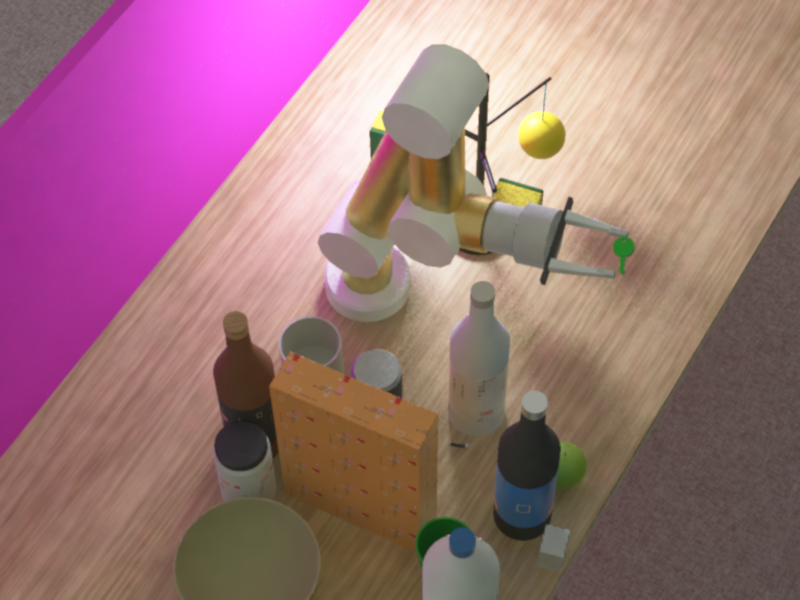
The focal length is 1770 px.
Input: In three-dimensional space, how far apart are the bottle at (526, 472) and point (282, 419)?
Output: approx. 0.30 m
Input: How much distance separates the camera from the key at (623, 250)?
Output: approx. 2.14 m
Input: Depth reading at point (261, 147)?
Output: approx. 2.63 m
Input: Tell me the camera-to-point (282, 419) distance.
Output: approx. 2.14 m
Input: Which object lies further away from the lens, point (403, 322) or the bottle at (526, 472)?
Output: point (403, 322)
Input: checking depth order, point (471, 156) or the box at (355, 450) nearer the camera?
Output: the box at (355, 450)
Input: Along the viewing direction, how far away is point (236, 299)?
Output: approx. 2.49 m
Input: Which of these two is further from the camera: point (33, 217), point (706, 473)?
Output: point (706, 473)
